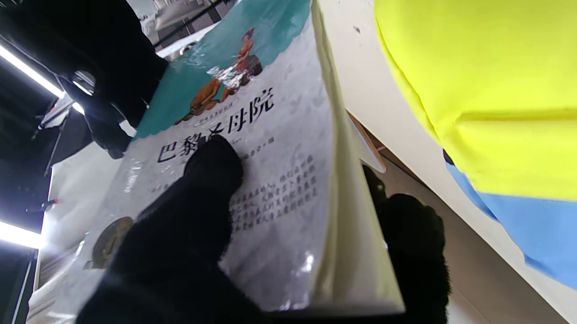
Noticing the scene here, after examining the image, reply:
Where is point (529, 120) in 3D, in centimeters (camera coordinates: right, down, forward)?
(15.8, -2.9, 15.1)

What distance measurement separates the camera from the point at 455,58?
15.8cm

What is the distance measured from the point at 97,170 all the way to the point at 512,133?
107.5 centimetres

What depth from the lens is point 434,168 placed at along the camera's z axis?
16.37 inches

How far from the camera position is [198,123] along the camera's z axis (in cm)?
14.8

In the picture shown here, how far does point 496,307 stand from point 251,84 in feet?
1.708

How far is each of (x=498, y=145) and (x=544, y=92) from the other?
0.044 metres

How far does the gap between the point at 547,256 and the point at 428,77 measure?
0.588ft

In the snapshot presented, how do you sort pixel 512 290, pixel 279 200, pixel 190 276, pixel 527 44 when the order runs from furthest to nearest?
pixel 512 290 > pixel 527 44 > pixel 279 200 > pixel 190 276

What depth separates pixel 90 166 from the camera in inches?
35.44

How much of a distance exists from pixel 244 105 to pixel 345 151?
6.8cm

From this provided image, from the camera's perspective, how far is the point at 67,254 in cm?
69.2

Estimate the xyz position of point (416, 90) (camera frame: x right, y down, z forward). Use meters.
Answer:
(0.113, -0.062, 0.197)

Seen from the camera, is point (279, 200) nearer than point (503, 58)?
Yes

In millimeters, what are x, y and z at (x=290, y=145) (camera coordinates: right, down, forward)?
(6, -8, 96)

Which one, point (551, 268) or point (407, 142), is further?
point (407, 142)

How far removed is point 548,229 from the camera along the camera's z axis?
184 millimetres

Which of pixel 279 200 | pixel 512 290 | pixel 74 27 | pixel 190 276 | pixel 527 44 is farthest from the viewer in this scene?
pixel 512 290

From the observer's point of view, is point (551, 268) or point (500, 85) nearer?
point (500, 85)

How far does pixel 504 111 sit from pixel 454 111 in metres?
0.030

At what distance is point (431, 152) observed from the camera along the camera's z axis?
1.290 ft

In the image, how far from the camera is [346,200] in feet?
0.251

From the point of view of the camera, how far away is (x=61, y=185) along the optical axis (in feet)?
2.887
